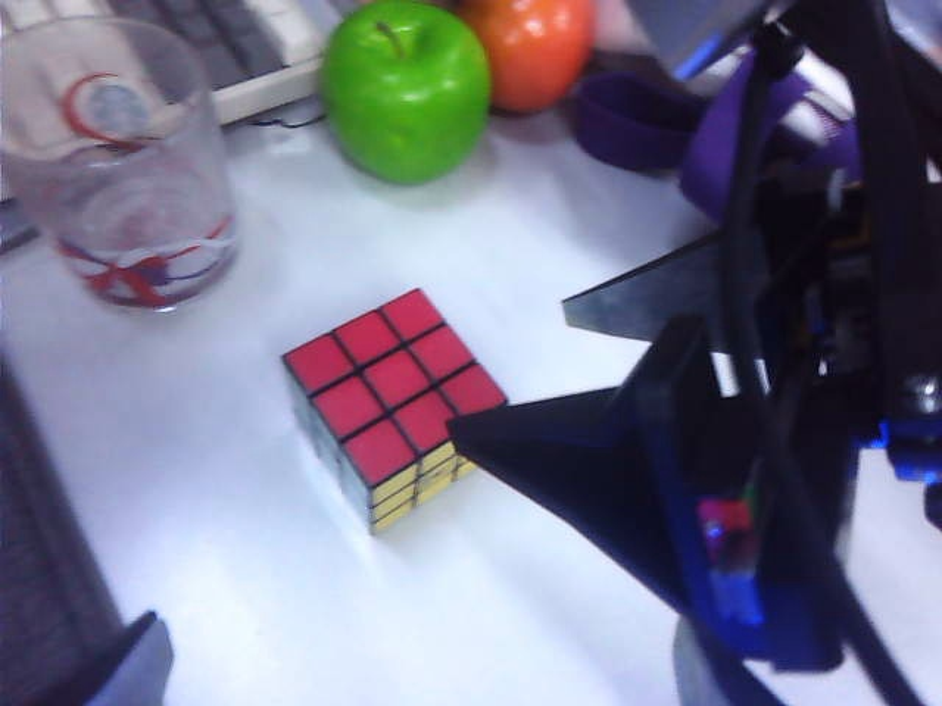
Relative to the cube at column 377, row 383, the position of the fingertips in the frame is lower.
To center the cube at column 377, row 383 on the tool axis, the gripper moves 3 centimeters to the left and 4 centimeters down.
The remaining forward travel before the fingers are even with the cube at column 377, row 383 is 13 centimeters.
